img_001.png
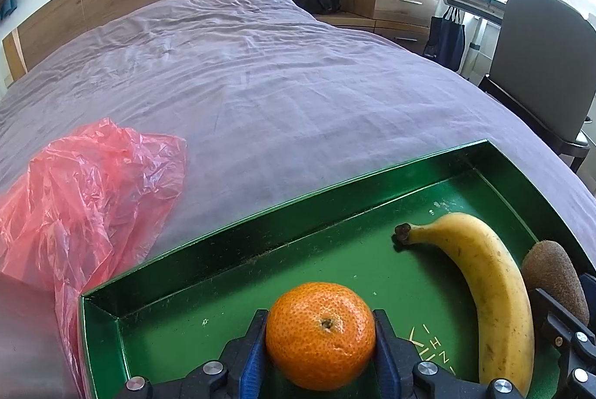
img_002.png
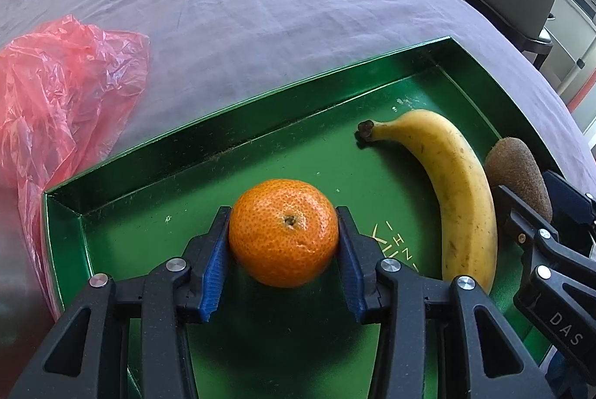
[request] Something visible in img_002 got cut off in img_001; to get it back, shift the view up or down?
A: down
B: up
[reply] A
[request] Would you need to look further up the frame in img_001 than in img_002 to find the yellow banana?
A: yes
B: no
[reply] B
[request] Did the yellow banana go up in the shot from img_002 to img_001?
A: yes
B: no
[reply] B
